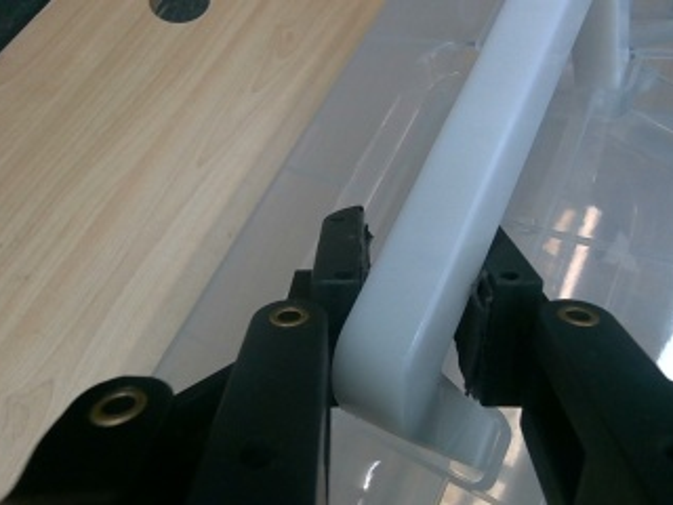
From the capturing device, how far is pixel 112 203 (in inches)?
13.36

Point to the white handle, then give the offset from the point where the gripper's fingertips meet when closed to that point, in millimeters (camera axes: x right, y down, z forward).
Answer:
(453,198), offset (10, -6, -16)

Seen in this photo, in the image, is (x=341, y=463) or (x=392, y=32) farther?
(x=392, y=32)

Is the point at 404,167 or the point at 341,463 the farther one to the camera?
the point at 404,167

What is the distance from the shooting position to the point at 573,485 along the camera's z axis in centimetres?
6.2

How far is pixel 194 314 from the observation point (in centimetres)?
31.8

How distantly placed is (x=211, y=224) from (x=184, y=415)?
0.281 m

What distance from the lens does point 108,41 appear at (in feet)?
1.240

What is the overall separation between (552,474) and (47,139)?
1.293ft

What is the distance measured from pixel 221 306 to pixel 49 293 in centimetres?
11.5

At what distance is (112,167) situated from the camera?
1.139ft

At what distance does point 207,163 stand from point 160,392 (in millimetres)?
306

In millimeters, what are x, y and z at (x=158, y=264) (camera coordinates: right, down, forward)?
(-123, 8, 327)

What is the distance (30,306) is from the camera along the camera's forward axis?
1.044 feet

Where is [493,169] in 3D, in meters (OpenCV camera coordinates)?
(0.032, -0.017, 0.092)

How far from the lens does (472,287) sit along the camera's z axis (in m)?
0.090

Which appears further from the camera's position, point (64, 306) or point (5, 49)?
point (5, 49)

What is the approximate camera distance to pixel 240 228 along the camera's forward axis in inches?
13.21
